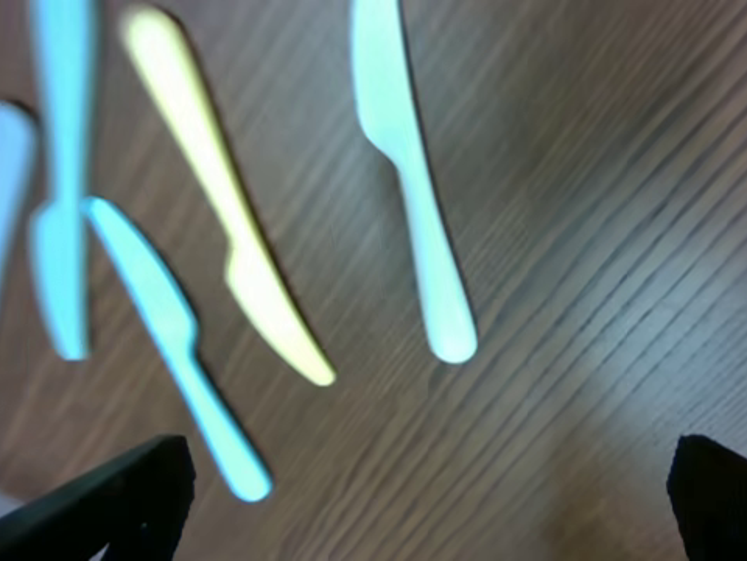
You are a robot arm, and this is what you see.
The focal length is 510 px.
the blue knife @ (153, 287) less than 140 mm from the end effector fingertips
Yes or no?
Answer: no
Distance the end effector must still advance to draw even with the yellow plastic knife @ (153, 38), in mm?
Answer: 140
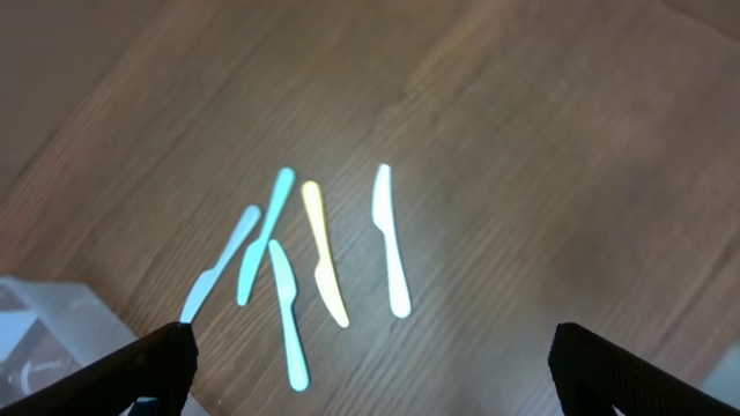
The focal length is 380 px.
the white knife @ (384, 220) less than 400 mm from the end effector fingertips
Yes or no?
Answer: yes
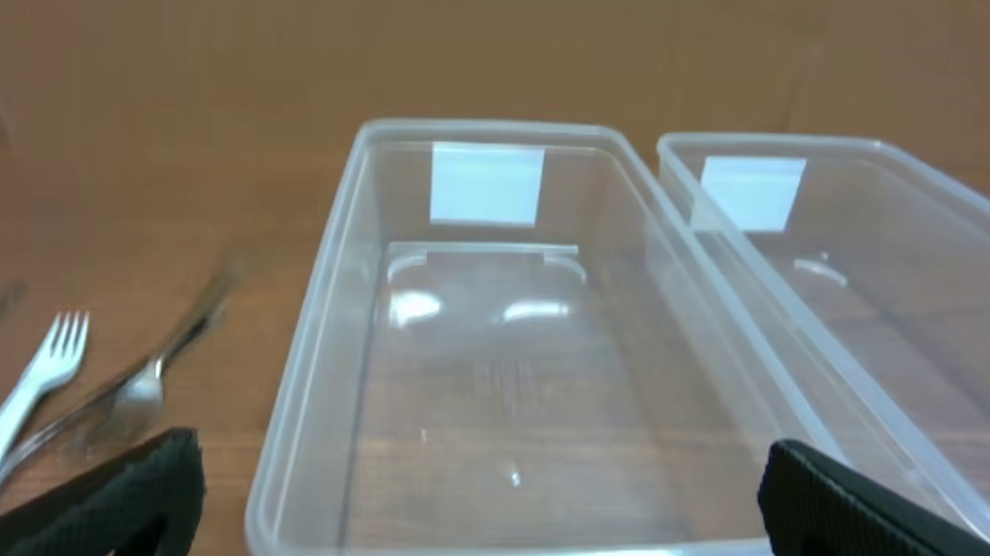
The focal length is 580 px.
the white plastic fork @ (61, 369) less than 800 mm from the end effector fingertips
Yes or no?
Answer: yes
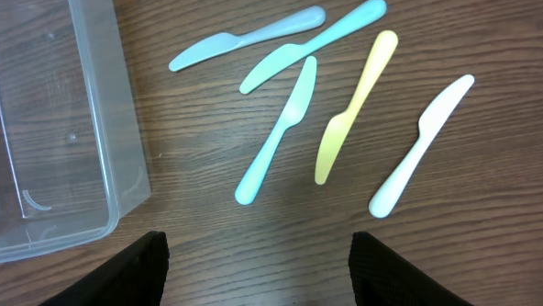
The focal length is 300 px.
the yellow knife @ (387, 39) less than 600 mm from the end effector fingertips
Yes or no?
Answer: yes
